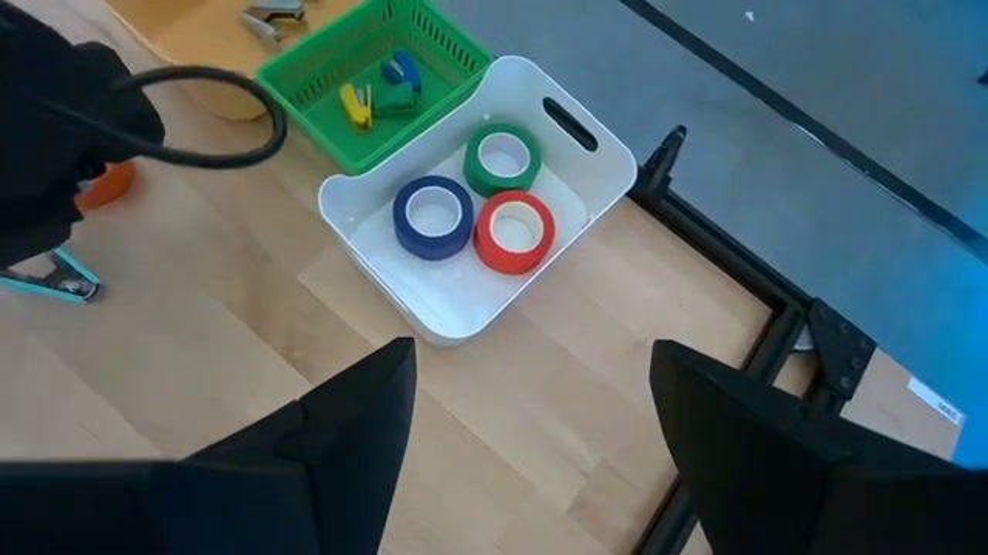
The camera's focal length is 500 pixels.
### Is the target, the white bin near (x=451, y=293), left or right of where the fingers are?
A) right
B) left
B) left

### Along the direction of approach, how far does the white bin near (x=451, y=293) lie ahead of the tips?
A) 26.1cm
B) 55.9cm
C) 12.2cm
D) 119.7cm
A) 26.1cm

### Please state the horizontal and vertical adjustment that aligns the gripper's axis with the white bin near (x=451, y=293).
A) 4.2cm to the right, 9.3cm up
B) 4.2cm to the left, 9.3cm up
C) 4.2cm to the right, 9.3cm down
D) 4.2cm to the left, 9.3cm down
D) 4.2cm to the left, 9.3cm down

